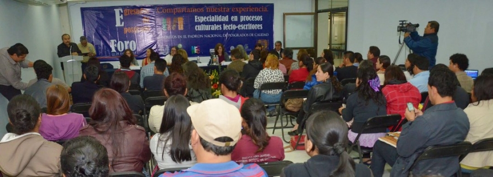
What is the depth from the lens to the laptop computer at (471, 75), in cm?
537.5
